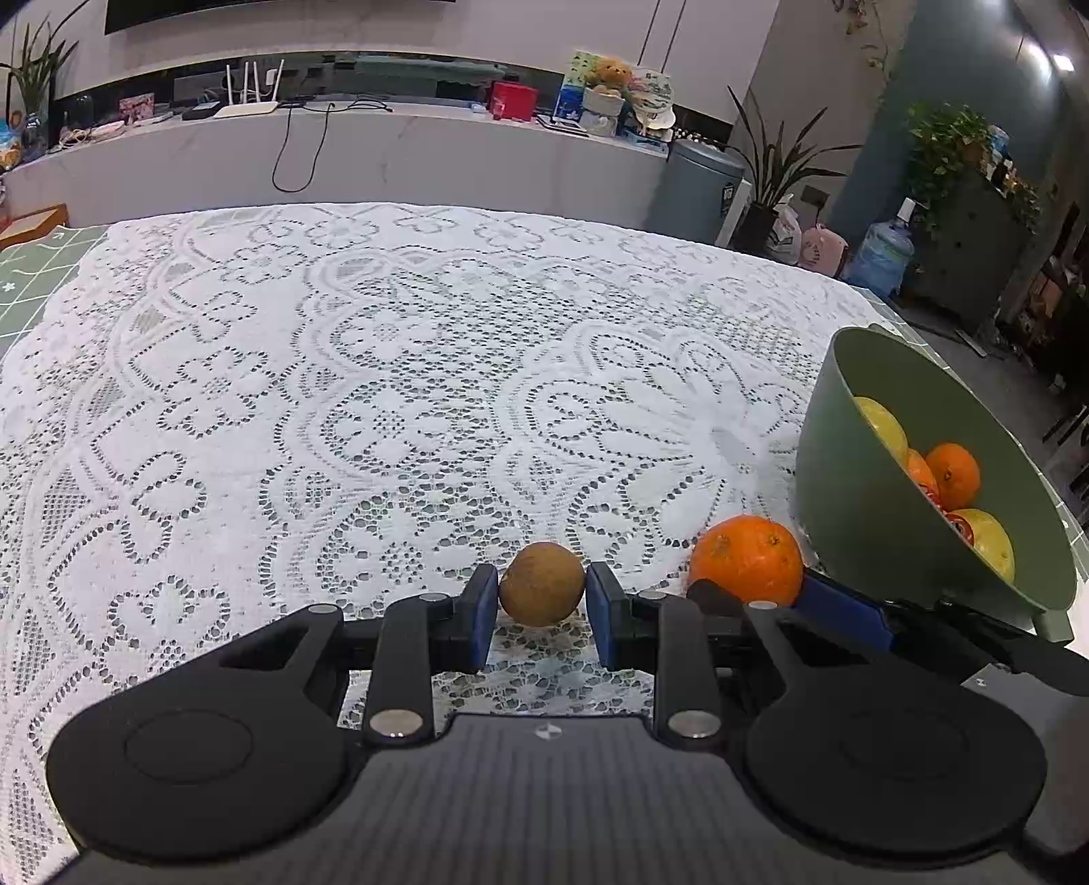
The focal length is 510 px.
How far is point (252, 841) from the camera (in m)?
0.03
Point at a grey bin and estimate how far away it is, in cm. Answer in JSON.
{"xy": [697, 186], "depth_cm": 138.3}
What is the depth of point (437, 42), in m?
1.23
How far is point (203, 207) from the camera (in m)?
1.18
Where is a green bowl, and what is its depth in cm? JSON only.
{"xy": [871, 527], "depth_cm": 17.0}
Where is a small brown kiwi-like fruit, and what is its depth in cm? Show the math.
Position in the image: (542, 582)
Opposite edges: (523, 624), (562, 546)
Span in the image = sqrt((562 - 523)^2 + (624 - 546)^2) = 87 px
True span ≈ 2.6 cm
Distance from the camera = focal length * true span / span in the image = 510 * 2.6 / 87 = 15.2 cm
